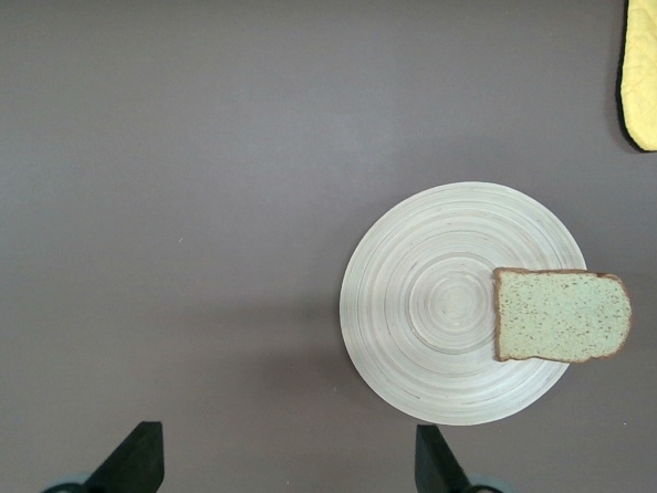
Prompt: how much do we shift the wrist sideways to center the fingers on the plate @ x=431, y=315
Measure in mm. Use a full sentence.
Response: With respect to the gripper tips, the lateral displacement of the plate @ x=431, y=315 is 154mm right.

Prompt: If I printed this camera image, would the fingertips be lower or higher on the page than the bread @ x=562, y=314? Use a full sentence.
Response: In the camera image, the fingertips appear lower than the bread @ x=562, y=314.

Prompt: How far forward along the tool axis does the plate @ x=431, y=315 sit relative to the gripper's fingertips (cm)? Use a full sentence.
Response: Along where the gripper points, the separation between its tips and the plate @ x=431, y=315 is 38.0cm.

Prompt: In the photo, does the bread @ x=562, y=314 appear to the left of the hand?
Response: Nope.

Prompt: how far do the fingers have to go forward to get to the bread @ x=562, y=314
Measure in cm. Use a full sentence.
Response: The approach depth from the fingertips to the bread @ x=562, y=314 is about 33.2cm.

